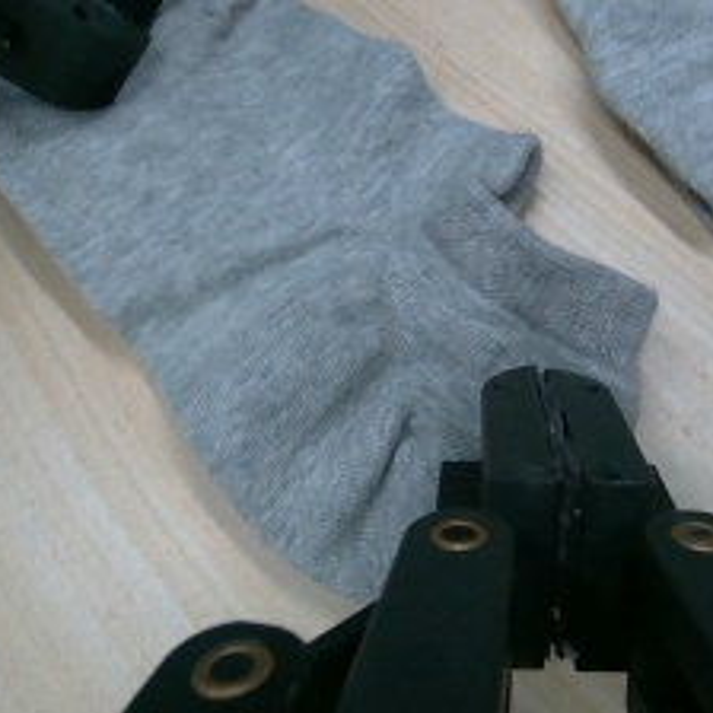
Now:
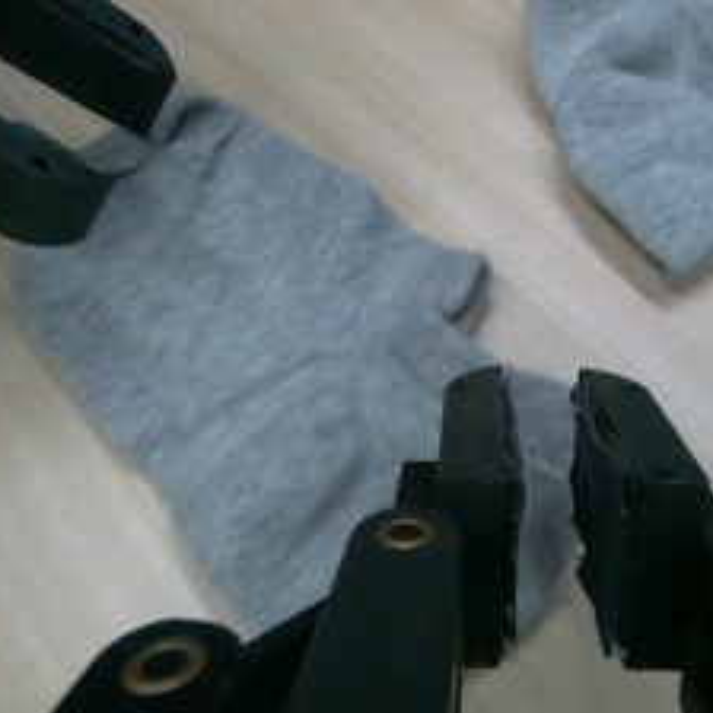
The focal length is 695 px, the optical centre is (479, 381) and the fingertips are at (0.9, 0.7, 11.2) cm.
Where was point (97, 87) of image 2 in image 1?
out of view
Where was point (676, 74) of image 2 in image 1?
out of view
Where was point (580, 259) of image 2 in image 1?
[609, 197]
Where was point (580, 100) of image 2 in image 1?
[612, 10]
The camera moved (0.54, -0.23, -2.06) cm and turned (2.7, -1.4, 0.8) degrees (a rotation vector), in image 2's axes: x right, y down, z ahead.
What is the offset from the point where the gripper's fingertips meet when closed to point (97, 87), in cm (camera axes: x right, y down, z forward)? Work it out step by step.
Same point in image 1: out of view, so can't triangulate
Depth ≈ 15.1 cm
Right of the camera ≈ -8.4 cm
Down from the camera ≈ -6.5 cm
Offset = (right, down, depth) − fingertips = (-8.4, -6.5, 15.1) − (0.9, 0.7, 11.2) = (-9.3, -7.2, 3.9) cm
Is that point where the fingertips would close? no
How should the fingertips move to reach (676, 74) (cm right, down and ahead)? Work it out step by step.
Same point in image 1: out of view, so can't triangulate
Depth ≈ 16.4 cm
Right of the camera = (x − centre x) × depth / focal length = (676 − 479) × 16.4 / 695 = 4.6 cm
Down from the camera = (y − centre y) × depth / focal length = (74 − 381) × 16.4 / 695 = -7.2 cm
Offset = (right, down, depth) − fingertips = (4.6, -7.2, 16.4) − (0.9, 0.7, 11.2) = (3.7, -7.9, 5.2) cm
Is that point where the fingertips would close? no
